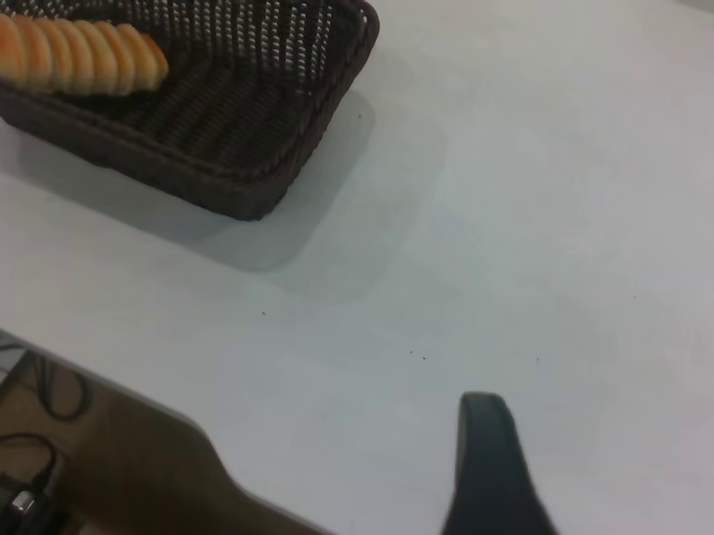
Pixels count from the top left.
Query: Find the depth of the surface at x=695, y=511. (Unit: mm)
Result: The camera is 416 mm from the surface at x=695, y=511.
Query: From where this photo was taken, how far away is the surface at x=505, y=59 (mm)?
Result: Approximately 616 mm.
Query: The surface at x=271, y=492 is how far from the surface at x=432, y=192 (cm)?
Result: That's roughly 25.8 cm.
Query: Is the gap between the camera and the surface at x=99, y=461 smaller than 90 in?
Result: Yes
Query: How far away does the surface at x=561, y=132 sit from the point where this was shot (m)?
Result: 0.573 m or so.
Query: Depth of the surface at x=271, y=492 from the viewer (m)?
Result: 0.413 m or so.
